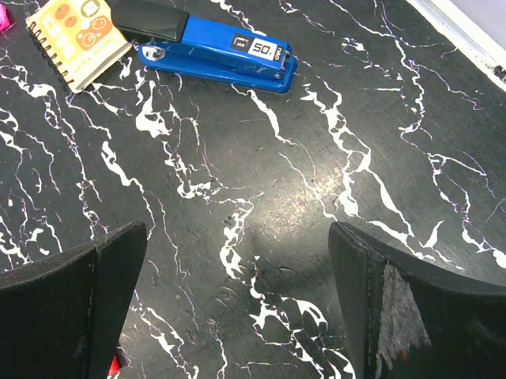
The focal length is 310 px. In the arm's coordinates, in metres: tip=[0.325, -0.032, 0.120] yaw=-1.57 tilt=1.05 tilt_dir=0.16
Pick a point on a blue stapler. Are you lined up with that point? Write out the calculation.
Blue stapler: pixel (182, 43)
Spot straight below the gripper: (275, 231)
Offset right in the image ≈ -0.063 m
Offset up in the image ≈ 0.144 m
Image right, in the arm's axes = (cos(yaw), sin(yaw)) = (cos(-1.57), sin(-1.57)) = (0.001, -1.000)
Image up, in the arm's axes = (-sin(yaw), cos(yaw)) = (1.000, 0.001)
Move = offset right × image right + offset up × image up = -0.063 × (0.001, -1.000) + 0.144 × (1.000, 0.001) = (0.144, 0.063) m
New position = tip + move = (0.325, -0.032) + (0.144, 0.063) = (0.469, 0.031) m
Length of the move = √(0.144² + 0.063²) = 0.157 m
Lined up (within 0.02 m)? 0.157 ≥ 0.02, so no
